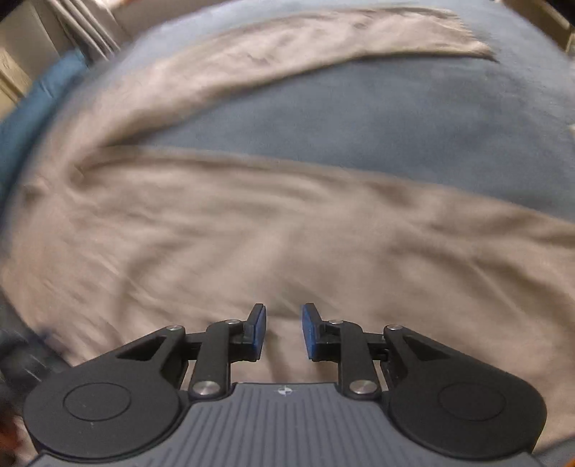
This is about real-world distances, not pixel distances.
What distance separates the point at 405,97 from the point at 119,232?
320mm

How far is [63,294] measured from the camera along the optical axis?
20.1 cm

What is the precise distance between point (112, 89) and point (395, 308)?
1.997ft

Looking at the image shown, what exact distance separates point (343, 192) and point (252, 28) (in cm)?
40.3

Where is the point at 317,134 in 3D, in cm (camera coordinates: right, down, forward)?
(2.9, -9.6, 22.5)

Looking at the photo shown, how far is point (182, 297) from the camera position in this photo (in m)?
0.181

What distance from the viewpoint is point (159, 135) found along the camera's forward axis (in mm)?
270

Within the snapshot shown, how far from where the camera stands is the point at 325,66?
0.896ft

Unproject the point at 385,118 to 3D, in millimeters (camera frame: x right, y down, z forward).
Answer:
(96, -117, 225)

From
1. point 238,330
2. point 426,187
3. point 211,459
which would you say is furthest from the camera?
point 426,187

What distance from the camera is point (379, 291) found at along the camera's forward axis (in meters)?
0.161

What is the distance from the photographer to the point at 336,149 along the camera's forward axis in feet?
0.706

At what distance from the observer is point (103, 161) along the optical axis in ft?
0.899

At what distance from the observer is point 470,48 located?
0.864 ft

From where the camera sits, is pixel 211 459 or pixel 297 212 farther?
pixel 297 212

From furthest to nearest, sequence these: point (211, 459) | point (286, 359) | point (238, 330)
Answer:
point (286, 359), point (238, 330), point (211, 459)

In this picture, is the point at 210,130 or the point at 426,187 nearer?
the point at 426,187

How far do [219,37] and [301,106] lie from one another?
31.2 cm

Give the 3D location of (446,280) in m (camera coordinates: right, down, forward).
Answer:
(0.107, 0.026, 0.154)

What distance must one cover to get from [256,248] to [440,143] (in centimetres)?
18.9

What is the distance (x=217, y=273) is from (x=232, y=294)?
0.065 ft

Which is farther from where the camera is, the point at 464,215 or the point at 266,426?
the point at 464,215

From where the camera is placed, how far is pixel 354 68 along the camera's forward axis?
26.4 centimetres
